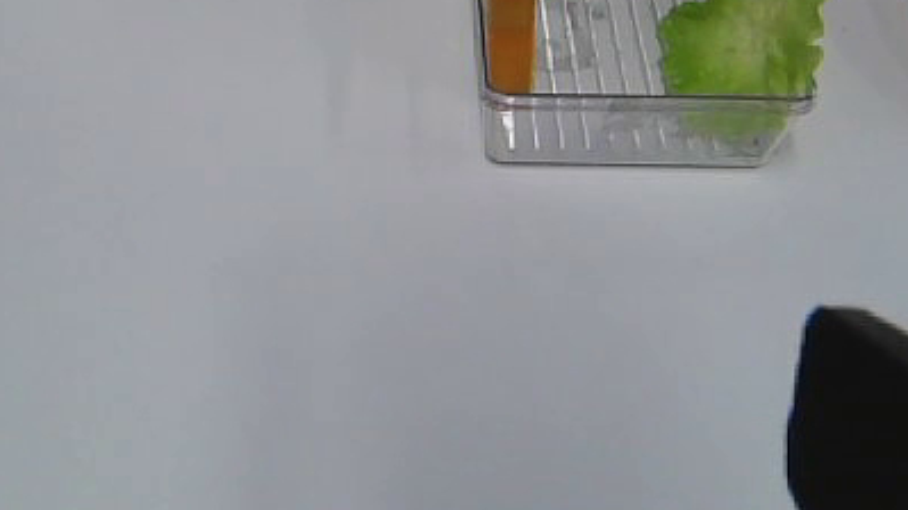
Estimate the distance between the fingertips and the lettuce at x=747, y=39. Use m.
0.431 meters
